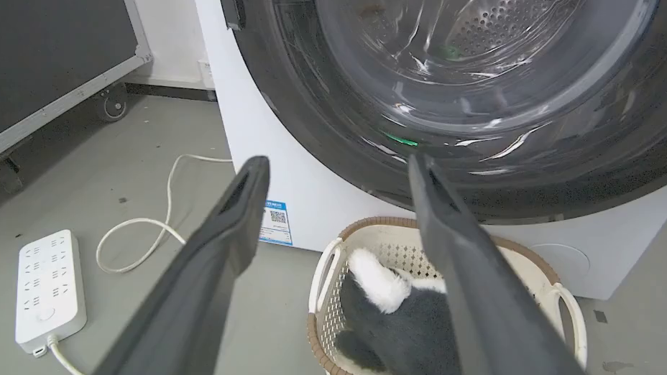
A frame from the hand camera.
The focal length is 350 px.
Determine whether the white power strip near (x=49, y=289) is narrower than 20 centimetres. True or false?
=> True
Where along the depth axis is the handle near (x=330, y=255), counting from the camera (centimeters)? A rough figure will do.
=> 46 centimetres
Need depth of the white power strip near (x=49, y=289) from the camera. [centimeters] A rough figure will do.
=> 58 centimetres
